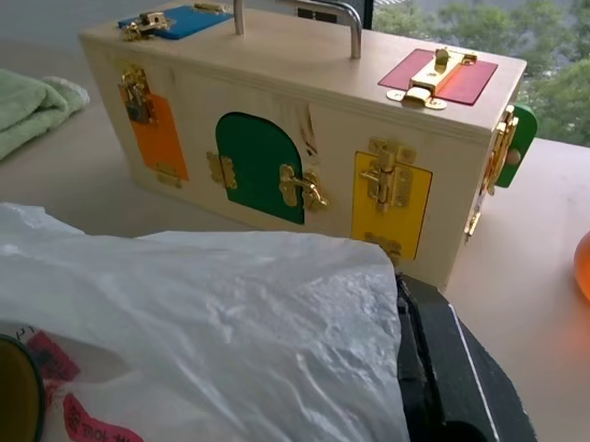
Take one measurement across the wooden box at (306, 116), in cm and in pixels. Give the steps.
Real span ~ 30.4 cm
Endpoints: (81, 42), (507, 183)
Span in pixels = sqrt((507 - 81)**2 + (183 - 42)**2) = 449 px
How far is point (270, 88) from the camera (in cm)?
23.0
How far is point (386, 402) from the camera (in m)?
0.061
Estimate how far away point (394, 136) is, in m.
0.216
